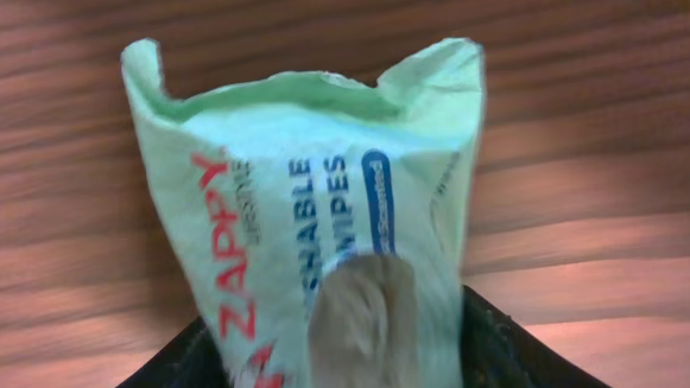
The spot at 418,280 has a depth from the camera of 8.1 cm.
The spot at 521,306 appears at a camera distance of 11.1 cm.
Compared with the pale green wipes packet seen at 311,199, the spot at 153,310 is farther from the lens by 2.8 cm.
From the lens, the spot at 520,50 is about 10.0 cm away.
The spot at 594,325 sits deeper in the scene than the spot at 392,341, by 3.6 cm.
